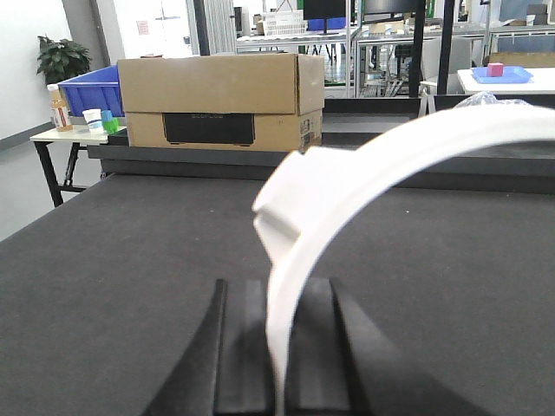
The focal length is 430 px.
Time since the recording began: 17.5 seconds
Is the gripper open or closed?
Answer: The dark fingers at the bottom look closed around the white strip.
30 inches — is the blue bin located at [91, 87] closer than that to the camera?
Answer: No.
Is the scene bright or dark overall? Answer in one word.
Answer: Bright
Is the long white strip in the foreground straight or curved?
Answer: Curved in an arc
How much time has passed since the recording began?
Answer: 17.5 seconds have passed since the recording began.
